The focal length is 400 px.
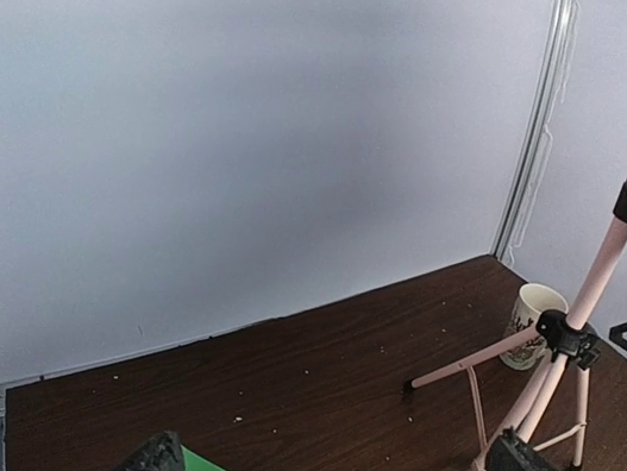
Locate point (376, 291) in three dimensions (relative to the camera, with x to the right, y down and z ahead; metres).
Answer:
(0.129, 0.115, 0.806)

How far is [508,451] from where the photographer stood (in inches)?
3.00

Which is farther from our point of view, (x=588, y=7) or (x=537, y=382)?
(x=588, y=7)

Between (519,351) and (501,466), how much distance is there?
0.630m

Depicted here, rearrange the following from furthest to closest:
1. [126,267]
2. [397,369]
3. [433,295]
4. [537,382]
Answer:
[433,295], [397,369], [126,267], [537,382]

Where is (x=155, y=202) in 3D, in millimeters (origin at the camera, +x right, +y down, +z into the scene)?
(-219, -47, 525)

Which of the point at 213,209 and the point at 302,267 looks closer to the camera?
the point at 213,209

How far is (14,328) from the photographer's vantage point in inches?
19.08

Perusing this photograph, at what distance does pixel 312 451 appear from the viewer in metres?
0.484

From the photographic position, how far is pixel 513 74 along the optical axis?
738mm

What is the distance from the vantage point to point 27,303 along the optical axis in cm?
48.3

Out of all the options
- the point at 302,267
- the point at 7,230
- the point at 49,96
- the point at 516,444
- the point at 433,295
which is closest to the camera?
the point at 516,444

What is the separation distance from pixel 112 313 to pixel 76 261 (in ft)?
0.351

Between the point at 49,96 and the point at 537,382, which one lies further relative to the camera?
the point at 49,96

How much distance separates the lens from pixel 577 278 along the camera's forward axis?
80.5 centimetres

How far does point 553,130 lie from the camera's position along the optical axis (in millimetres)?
805

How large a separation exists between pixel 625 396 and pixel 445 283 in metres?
0.463

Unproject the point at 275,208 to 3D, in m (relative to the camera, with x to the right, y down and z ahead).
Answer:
(-0.059, -0.042, 0.624)

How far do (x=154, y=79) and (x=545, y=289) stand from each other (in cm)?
69.5

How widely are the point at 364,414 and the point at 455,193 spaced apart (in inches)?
19.63

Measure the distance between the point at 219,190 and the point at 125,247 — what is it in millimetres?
160

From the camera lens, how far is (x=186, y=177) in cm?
53.2

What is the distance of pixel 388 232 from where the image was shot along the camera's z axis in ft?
2.520
